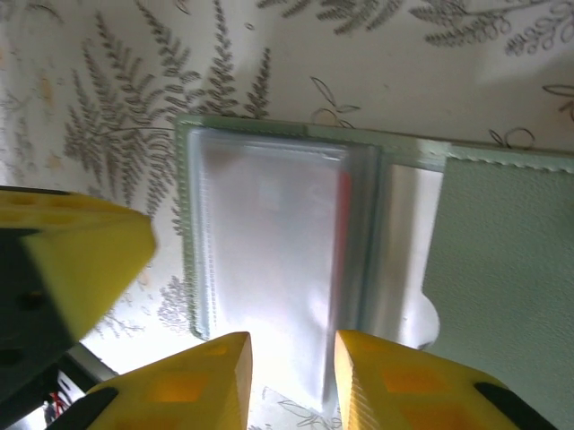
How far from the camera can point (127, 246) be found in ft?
0.37

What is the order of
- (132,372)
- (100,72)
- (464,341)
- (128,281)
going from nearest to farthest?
(132,372) → (464,341) → (128,281) → (100,72)

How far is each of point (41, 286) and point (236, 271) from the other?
6.0cm

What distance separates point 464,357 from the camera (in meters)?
0.10

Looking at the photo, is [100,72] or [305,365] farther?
[100,72]

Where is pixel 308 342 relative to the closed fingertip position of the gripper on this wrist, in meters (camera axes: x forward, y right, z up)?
(0.028, 0.006, -0.009)

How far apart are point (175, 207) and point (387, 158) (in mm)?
103

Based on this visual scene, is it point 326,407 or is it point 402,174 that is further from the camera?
point 326,407

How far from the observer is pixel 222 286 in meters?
0.14

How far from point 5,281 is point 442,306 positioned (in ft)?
0.38

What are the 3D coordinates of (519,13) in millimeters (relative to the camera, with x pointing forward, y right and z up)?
(76, 50, 44)

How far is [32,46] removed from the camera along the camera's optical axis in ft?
0.64

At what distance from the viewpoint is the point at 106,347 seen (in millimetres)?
255

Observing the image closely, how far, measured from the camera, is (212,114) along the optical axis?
0.13 meters

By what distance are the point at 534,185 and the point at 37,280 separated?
0.423 ft

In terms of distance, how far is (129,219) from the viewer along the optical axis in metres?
0.12

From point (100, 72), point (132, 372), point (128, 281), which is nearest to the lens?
point (132, 372)

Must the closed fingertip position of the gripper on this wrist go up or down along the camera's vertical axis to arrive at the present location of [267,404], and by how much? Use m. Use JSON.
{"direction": "down", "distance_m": 0.054}

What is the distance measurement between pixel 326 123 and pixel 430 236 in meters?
0.05

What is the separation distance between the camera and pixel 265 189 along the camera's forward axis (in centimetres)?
11.2

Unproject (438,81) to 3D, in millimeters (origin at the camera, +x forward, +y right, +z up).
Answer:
(88, 38, 34)

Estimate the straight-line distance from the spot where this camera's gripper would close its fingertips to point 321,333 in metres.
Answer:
0.03

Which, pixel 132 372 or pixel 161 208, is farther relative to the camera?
pixel 161 208

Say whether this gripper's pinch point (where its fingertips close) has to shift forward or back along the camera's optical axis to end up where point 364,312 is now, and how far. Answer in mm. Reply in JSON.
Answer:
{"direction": "forward", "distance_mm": 23}

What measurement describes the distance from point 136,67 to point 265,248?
0.10 metres

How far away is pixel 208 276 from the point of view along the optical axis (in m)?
0.15

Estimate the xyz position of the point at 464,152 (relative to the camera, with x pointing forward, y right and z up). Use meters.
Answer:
(0.088, 0.044, 0.016)
